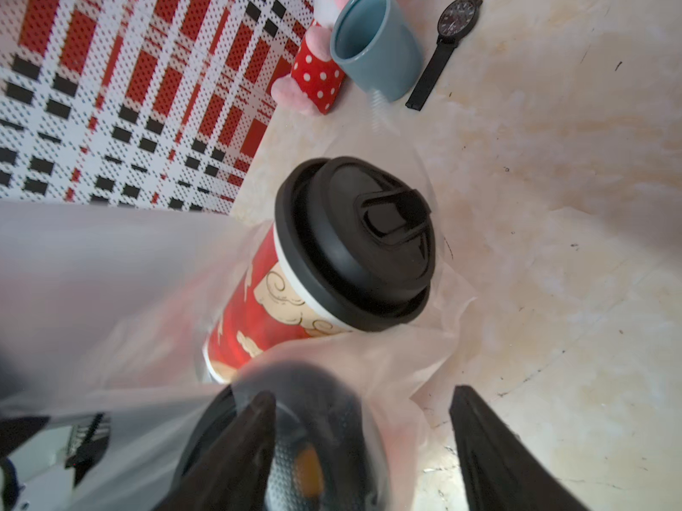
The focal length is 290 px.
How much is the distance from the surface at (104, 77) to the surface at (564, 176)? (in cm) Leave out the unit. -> 57.3
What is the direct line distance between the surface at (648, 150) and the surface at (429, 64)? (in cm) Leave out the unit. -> 21.0
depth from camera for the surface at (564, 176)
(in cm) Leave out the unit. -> 20.6
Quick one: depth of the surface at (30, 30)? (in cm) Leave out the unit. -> 36.9
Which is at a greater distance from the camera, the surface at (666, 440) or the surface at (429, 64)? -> surface at (429, 64)
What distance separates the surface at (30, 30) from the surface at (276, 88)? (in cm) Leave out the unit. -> 30.3
